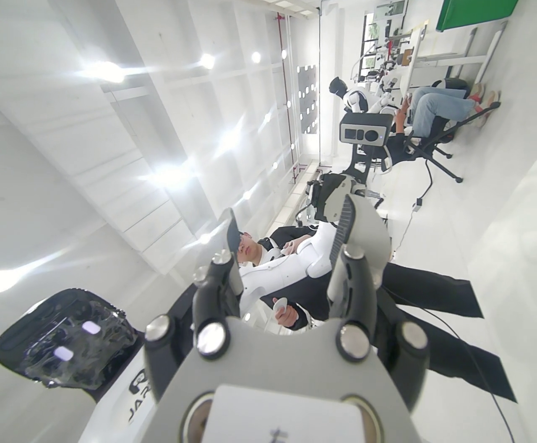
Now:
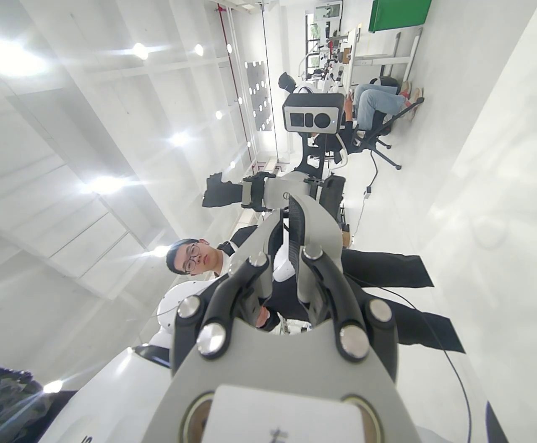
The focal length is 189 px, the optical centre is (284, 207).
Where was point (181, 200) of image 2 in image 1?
[226, 195]
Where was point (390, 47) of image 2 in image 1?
[462, 45]
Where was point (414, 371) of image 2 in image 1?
[452, 412]
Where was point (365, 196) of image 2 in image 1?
[414, 209]
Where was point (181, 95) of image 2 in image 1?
[237, 99]
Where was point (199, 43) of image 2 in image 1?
[257, 51]
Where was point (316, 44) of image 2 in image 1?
[374, 45]
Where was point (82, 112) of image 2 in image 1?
[160, 115]
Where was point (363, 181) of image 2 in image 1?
[413, 192]
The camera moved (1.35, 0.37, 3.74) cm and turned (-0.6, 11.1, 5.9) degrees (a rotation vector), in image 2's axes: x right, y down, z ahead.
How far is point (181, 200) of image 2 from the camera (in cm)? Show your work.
Match in image 1: (226, 195)
Lens distortion: small
Without the rotation = (226, 195) rotated by (0.6, -11.1, -5.9) degrees = (182, 200)
Disparity in x = 182 − 181 = 1 px, too small to triangulate
Estimated depth ≈ 392.6 cm
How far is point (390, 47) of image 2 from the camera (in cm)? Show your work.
Match in image 1: (462, 45)
Lens distortion: small
Without the rotation = (462, 45) rotated by (0.6, -11.1, -5.9) degrees = (390, 50)
Disparity in y = 50 − 47 = 3 px, too small to triangulate
Estimated depth ≈ 238.3 cm
